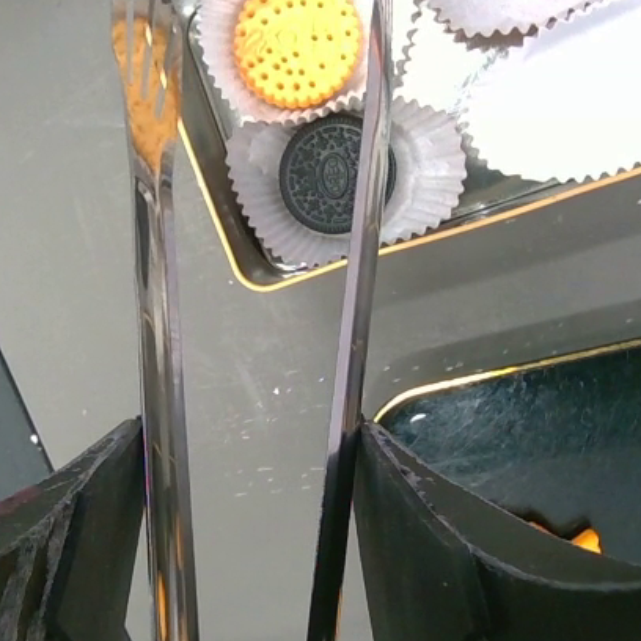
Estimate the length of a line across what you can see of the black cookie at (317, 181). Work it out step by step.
Actual span: about 4.2 cm
Opposite edges: (312, 228), (324, 119)
Span in the image = sqrt((324 - 312)^2 + (228 - 119)^2) = 110 px
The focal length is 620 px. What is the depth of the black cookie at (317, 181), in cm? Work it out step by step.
Depth = focal length * actual span / span in the image = 620 * 4.2 / 110 = 23.7 cm
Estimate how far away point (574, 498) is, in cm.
27.1
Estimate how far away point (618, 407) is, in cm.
25.5
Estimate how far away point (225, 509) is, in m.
0.317
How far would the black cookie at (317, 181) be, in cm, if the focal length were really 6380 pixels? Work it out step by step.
Depth = focal length * actual span / span in the image = 6380 * 4.2 / 110 = 243.6 cm
